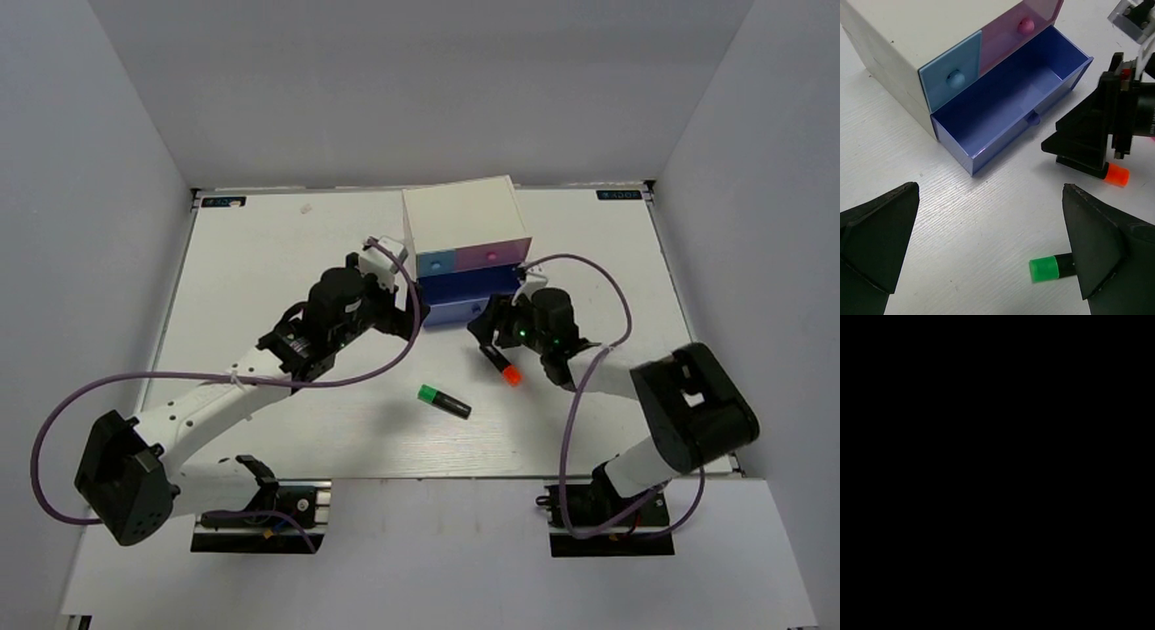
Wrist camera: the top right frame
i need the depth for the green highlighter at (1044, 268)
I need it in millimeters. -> Approximately 311 millimeters.
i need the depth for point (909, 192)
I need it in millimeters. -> Approximately 136 millimeters.
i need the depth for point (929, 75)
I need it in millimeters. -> Approximately 238 millimeters.
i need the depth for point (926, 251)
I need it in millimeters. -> Approximately 319 millimeters.
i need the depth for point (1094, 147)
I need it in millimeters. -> Approximately 283 millimeters.
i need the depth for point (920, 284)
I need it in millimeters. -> Approximately 306 millimeters.
